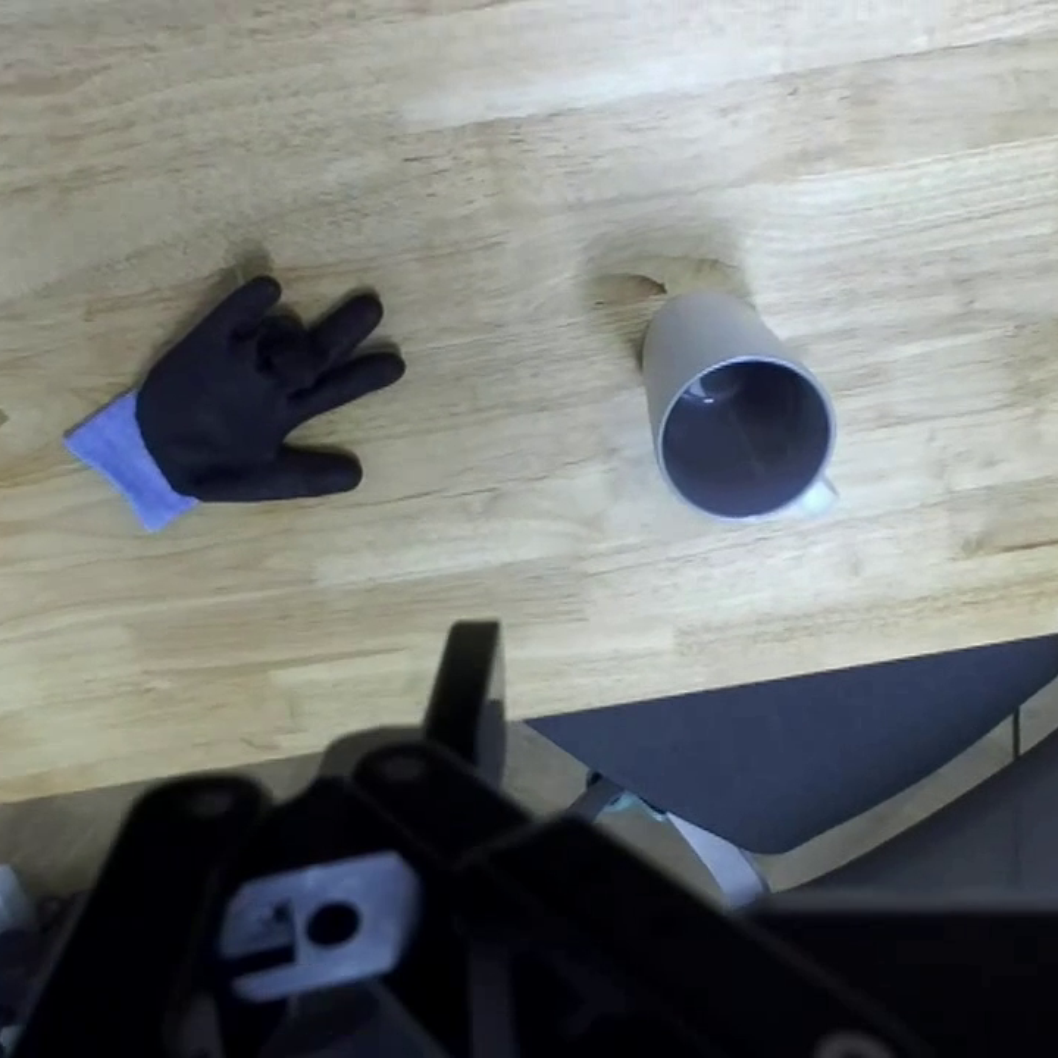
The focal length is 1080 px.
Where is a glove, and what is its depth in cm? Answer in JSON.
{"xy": [182, 443], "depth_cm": 59.7}
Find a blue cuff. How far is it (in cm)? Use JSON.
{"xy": [103, 443], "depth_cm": 60.3}
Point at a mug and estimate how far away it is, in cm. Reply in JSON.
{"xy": [744, 428], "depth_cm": 58.5}
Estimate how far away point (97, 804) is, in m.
1.642
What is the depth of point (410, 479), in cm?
63.5
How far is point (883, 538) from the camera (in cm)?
68.0
